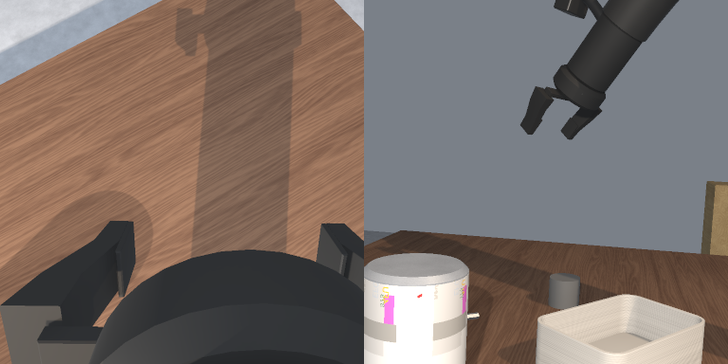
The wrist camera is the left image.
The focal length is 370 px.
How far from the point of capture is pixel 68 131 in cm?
41.6

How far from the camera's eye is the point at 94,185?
0.391 metres

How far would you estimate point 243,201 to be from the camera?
0.369m

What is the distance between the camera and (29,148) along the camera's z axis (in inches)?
16.28

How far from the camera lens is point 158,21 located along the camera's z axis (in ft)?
1.492

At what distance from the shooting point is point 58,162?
404 mm

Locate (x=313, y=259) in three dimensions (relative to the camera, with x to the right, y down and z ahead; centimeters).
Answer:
(12.5, 7.3, 34.3)

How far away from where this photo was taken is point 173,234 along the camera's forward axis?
365 mm

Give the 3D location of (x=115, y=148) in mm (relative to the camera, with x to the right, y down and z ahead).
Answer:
(-72, -36, 403)

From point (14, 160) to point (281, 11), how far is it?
35.0cm

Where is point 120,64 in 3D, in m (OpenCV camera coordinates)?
(-0.071, -0.136, 0.439)

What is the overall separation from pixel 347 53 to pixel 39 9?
62.46 inches

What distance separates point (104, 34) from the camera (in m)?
0.456

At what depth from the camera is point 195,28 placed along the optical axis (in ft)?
1.464
